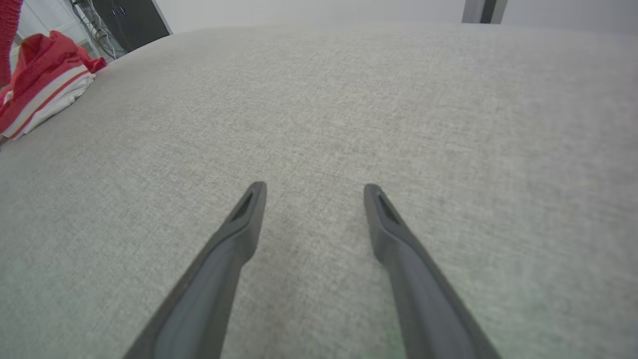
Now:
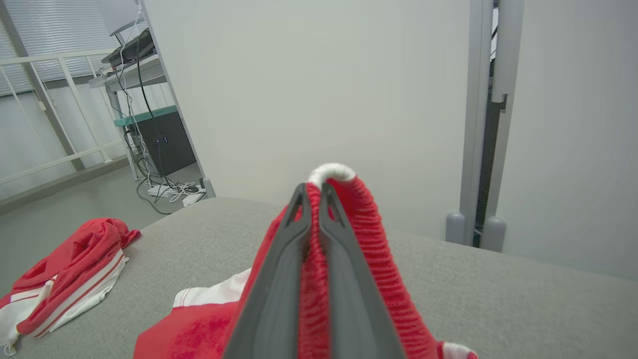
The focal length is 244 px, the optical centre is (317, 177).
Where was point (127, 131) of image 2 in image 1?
[75, 3]
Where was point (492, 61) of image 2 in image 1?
out of view
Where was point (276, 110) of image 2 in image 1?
out of view
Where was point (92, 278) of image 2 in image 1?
[55, 81]
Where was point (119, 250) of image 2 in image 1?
[82, 65]
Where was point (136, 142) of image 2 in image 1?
[90, 17]
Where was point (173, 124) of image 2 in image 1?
out of view
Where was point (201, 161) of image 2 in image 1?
[166, 17]
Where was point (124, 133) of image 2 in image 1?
[72, 6]
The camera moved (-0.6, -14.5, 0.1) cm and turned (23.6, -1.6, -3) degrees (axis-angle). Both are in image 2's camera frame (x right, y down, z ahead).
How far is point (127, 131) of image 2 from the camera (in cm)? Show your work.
Same point in image 1: (75, 3)
Lens distortion: too large to triangulate
Depth ≈ 165.1 cm
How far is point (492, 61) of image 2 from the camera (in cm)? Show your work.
Same point in image 1: out of view, so can't triangulate
Depth ≈ 43.7 cm
